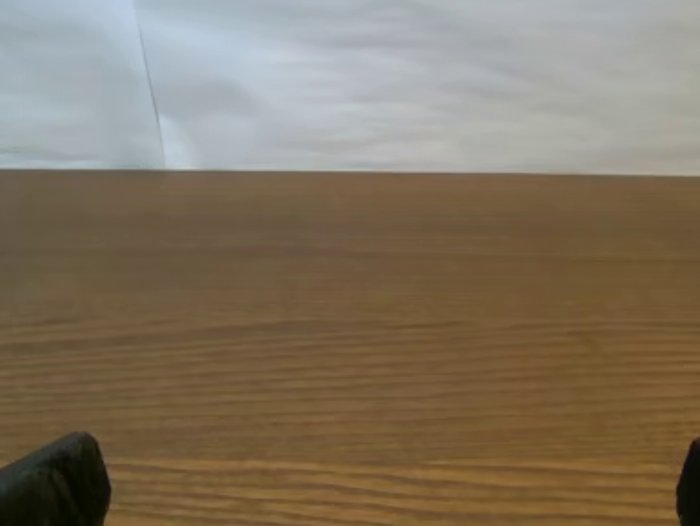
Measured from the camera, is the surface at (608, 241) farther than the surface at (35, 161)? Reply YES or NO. NO.
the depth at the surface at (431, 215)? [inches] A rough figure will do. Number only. 22
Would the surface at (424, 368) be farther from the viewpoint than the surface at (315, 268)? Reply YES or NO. NO.
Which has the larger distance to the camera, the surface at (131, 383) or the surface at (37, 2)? surface at (37, 2)
